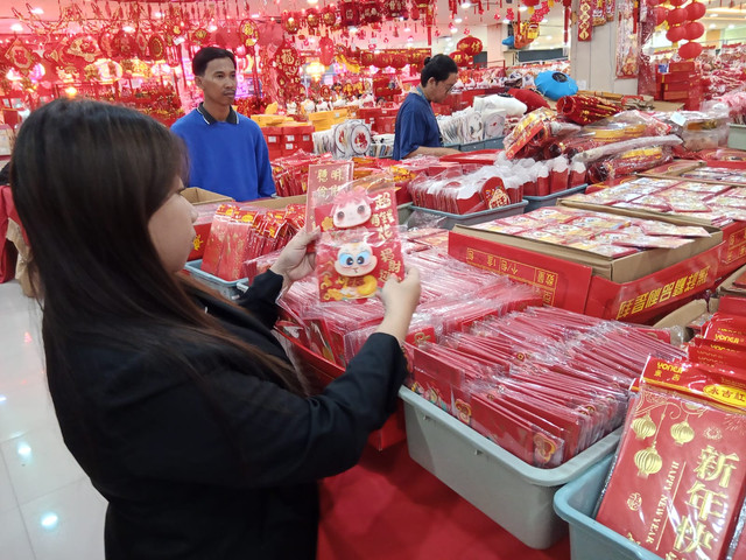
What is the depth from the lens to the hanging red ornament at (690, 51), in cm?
636.7
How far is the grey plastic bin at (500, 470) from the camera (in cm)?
90.6
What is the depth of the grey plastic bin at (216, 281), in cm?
195.3
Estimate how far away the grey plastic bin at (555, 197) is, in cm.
259.8
